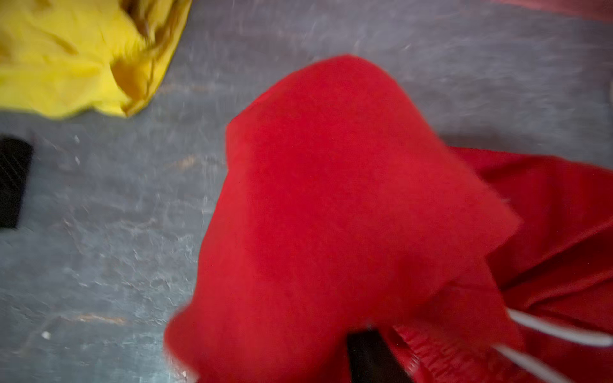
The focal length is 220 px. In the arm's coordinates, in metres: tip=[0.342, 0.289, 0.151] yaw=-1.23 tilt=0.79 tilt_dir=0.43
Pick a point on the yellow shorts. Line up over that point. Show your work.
Yellow shorts: pixel (66, 66)
Going straight down, the gripper lands at: (312, 282)
Gap right in the image ≈ -0.313 m
Gap up in the image ≈ 0.250 m
Image right, in the arm's axes = (cos(yaw), sin(yaw)) = (cos(-1.23), sin(-1.23)) = (0.334, -0.942)
Image up, in the arm's axes = (-sin(yaw), cos(yaw)) = (0.942, 0.334)
Move = gap right × image right + gap up × image up = -0.313 × (0.334, -0.942) + 0.250 × (0.942, 0.334) = (0.131, 0.378) m
New position = tip + move = (0.342, 0.289) + (0.131, 0.378) = (0.473, 0.667) m
Length of the move = √(0.131² + 0.378²) = 0.400 m
Already lined up (within 0.02 m)? 0.400 ≥ 0.02, so no
